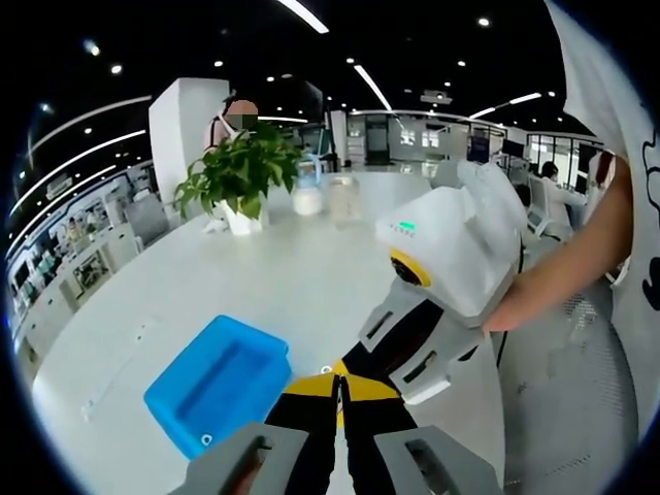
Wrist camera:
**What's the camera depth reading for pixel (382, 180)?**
1.199 m

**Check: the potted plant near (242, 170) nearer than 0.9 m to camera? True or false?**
True

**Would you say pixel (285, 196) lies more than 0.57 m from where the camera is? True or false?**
True

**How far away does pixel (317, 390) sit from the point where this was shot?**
0.087 m

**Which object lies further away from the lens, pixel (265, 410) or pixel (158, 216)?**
Pixel (158, 216)

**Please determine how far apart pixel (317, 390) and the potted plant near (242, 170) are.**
0.517 m

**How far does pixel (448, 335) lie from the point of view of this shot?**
0.122 m

